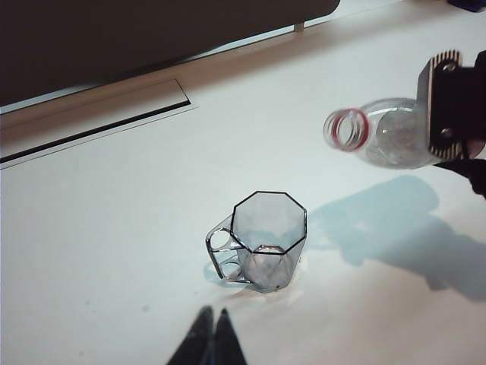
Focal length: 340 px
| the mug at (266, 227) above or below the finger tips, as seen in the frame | above |
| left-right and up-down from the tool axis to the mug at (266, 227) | right 2.7 cm, down 17.7 cm |
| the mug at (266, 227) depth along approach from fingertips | 28.4 cm |
